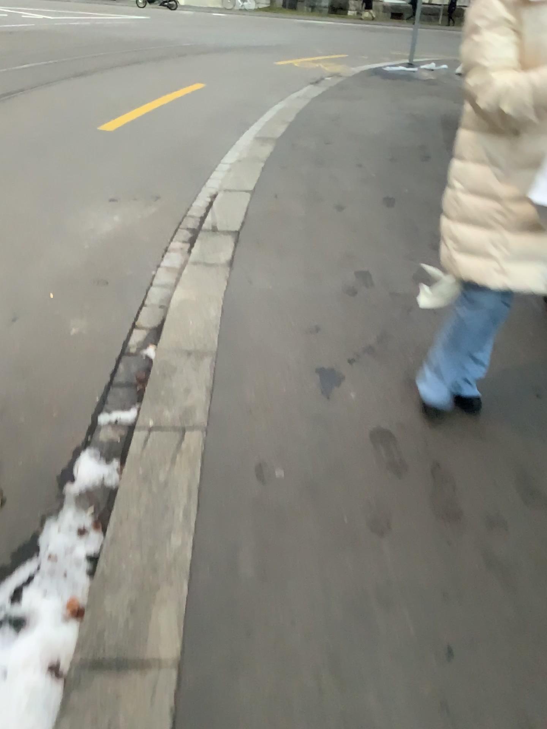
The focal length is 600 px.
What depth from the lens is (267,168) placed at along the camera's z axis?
495 centimetres

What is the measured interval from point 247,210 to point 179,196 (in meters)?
0.59

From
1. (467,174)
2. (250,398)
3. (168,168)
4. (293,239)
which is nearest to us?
(467,174)

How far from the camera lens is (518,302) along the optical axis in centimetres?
250

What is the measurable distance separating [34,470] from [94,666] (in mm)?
809

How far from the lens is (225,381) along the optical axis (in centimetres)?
226

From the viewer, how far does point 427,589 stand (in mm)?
1525

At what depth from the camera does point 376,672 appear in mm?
1340

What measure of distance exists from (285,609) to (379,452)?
0.66m

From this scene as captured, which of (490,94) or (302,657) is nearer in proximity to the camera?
(302,657)

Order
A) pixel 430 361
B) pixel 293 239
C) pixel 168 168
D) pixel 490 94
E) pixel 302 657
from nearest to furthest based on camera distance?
pixel 302 657 → pixel 490 94 → pixel 430 361 → pixel 293 239 → pixel 168 168

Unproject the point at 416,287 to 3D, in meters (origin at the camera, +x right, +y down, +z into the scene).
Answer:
(0.72, -0.34, 3.00)

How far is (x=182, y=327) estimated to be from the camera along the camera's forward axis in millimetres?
2613

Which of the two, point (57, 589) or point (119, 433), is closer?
point (57, 589)

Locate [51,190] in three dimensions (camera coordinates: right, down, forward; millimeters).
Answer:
(-1569, -1177, 4266)

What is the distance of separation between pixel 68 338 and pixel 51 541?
1.13 m

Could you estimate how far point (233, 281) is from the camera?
10.0 feet

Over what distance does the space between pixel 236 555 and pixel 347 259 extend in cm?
212

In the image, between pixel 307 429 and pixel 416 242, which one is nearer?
pixel 307 429

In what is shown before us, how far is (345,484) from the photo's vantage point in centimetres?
183

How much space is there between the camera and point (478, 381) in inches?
91.5

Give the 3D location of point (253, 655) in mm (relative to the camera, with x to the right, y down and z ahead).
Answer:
(-43, 674, 1358)

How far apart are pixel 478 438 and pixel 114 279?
2.02m
